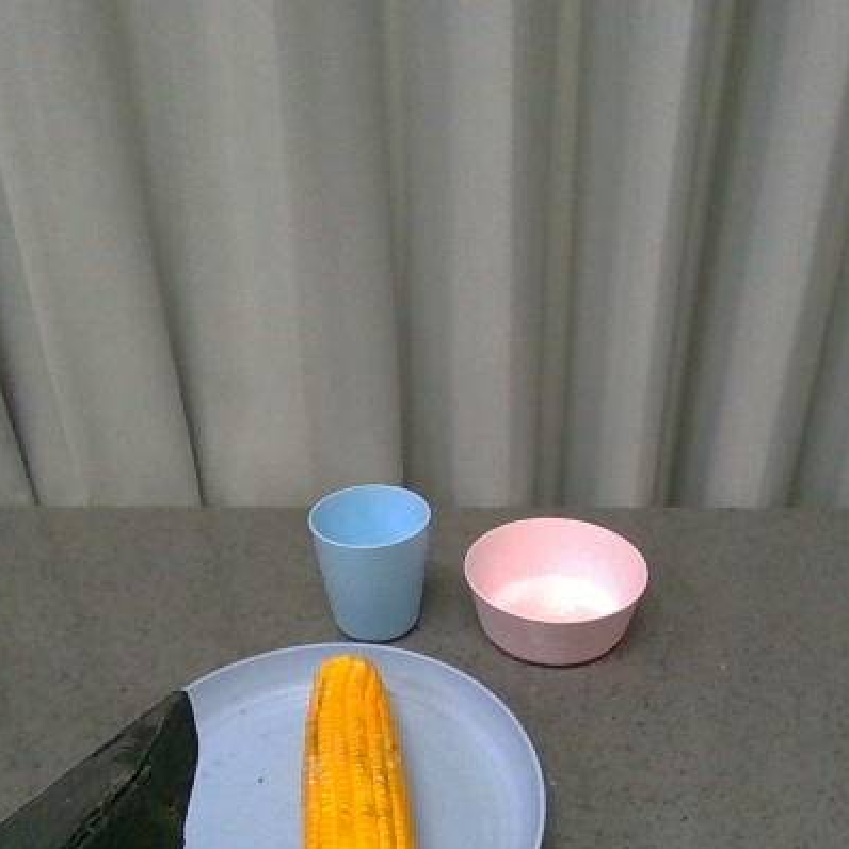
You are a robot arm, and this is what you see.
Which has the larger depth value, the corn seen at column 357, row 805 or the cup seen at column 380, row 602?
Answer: the cup
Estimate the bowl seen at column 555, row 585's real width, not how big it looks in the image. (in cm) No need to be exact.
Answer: 11 cm
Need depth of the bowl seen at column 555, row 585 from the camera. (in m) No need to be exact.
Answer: 0.61 m
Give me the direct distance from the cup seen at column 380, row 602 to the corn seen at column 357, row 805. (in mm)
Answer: 178 mm
